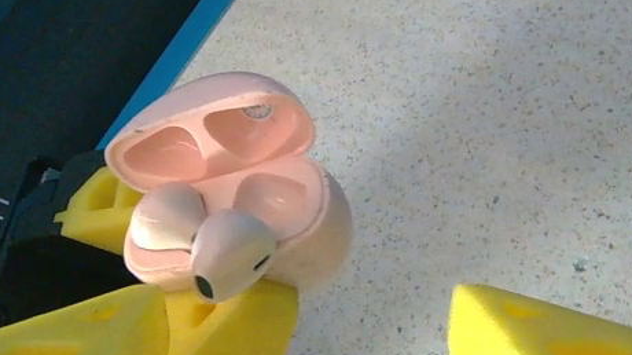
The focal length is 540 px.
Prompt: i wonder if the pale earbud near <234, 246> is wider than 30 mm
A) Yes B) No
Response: B

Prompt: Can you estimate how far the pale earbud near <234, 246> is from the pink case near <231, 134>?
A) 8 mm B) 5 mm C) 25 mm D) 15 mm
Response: C

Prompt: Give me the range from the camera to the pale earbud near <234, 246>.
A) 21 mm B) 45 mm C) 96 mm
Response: C

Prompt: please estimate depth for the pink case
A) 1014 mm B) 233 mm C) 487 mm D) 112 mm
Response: D

